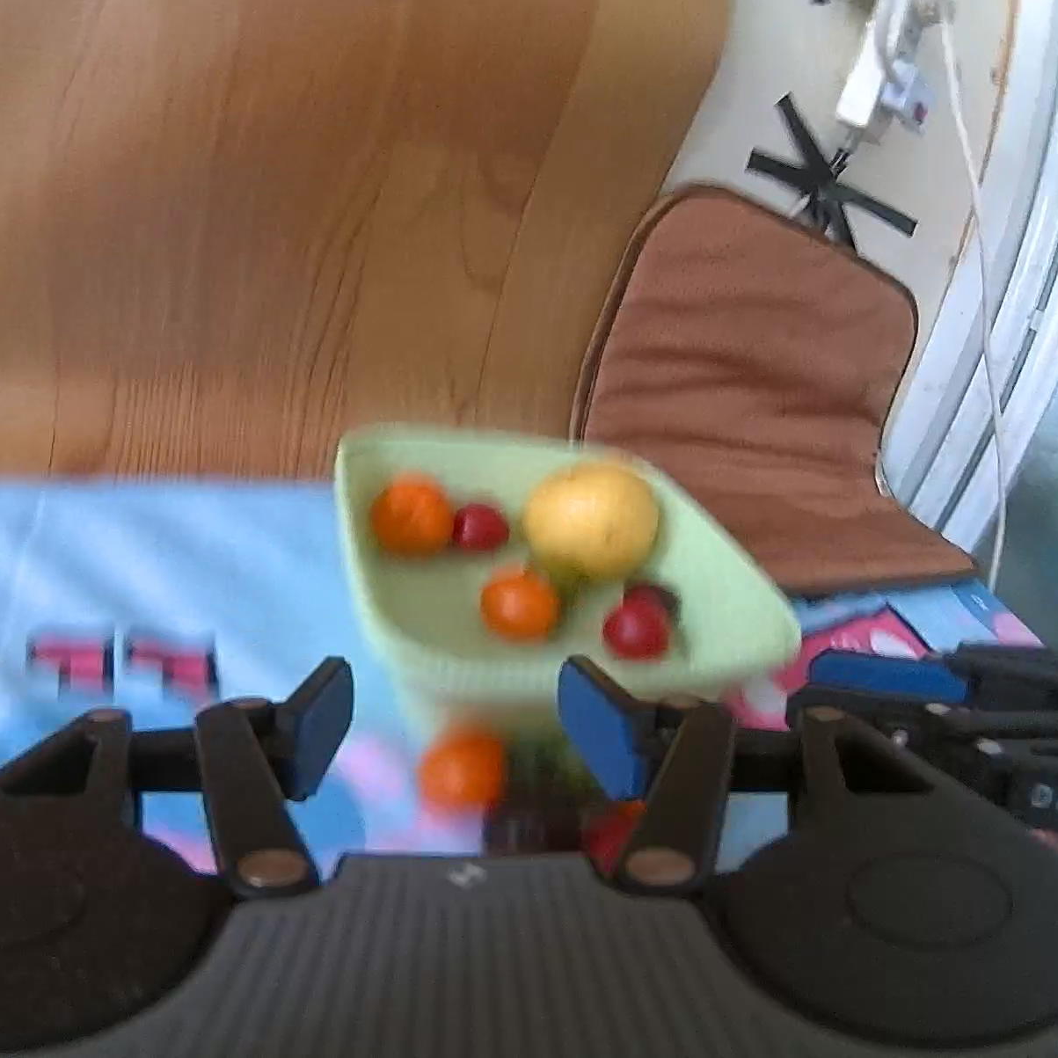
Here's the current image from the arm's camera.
<question>Is the yellow fruit at 593,515 too wide for a 5 cm grip? True or false?</question>
<answer>True</answer>
<question>Seen from the camera, does the light green basket at 451,670 have to move closer or farther to get over to the orange tomato at 412,515?</question>
<answer>Farther</answer>
<question>Horizontally in the photo, is the path from the yellow fruit at 593,515 to the orange tomato at 412,515 to the right or to the left?</question>
<answer>Left</answer>
